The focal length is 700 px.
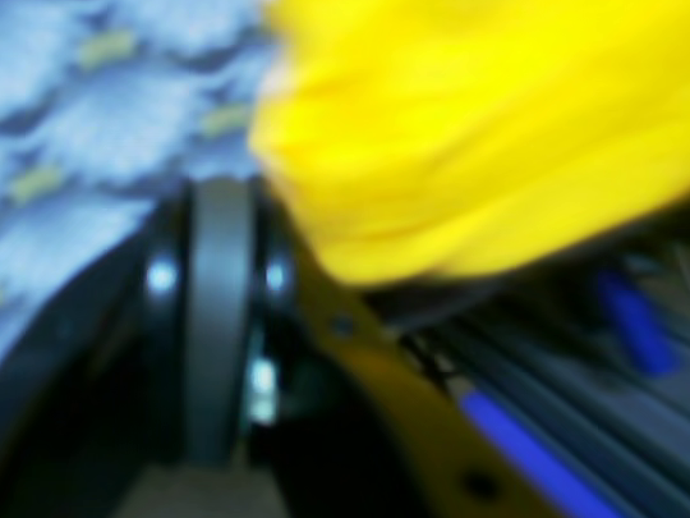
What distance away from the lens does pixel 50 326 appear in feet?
0.272

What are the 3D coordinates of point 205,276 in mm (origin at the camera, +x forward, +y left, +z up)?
(97, 20, -3)

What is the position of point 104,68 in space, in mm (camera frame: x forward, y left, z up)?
(124, 45, 36)

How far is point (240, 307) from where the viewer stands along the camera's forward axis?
9.8 centimetres

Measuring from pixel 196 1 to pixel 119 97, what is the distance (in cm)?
2.3

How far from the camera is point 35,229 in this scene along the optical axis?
0.128 metres

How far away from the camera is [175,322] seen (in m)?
0.097

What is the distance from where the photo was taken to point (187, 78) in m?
0.130

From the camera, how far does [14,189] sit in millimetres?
124

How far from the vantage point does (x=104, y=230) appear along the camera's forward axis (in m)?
0.133

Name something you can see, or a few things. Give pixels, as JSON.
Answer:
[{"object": "T-shirt", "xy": [585, 28]}]

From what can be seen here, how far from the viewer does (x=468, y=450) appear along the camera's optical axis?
0.238 feet
